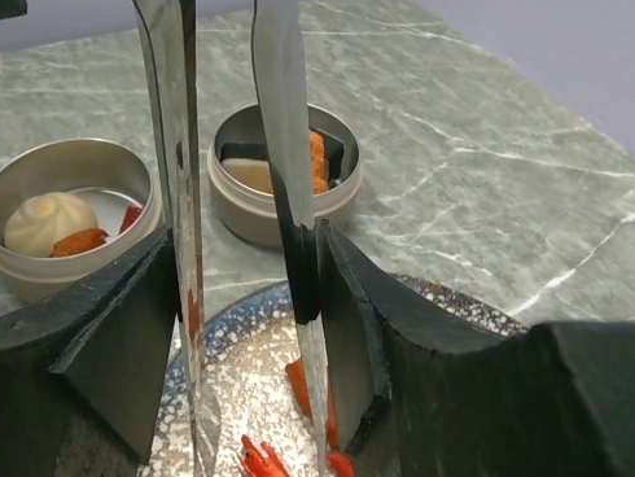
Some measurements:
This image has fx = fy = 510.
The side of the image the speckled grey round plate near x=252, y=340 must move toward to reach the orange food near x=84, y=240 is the left.
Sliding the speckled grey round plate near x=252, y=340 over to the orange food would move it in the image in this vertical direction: up.
